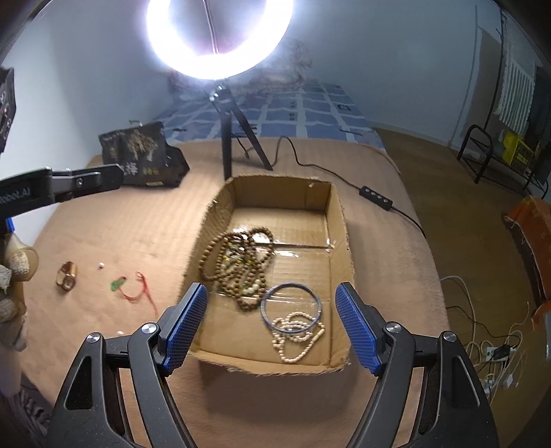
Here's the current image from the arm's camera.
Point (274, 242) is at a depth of 30.5 cm.
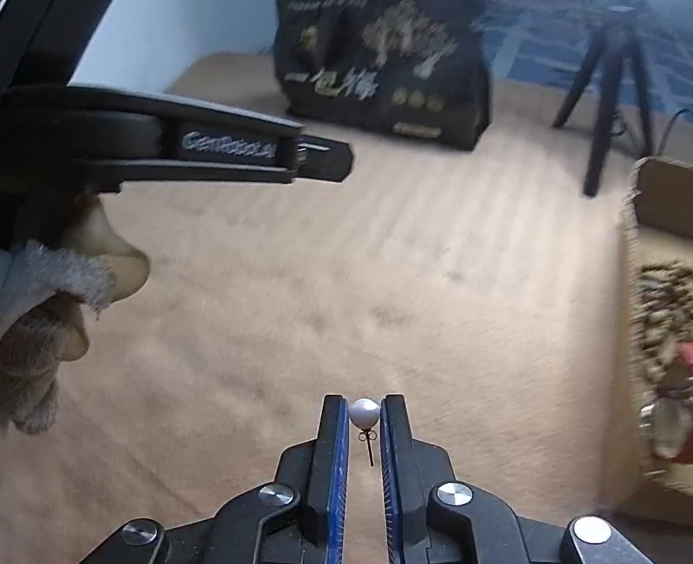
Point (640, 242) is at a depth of 29.1 cm.
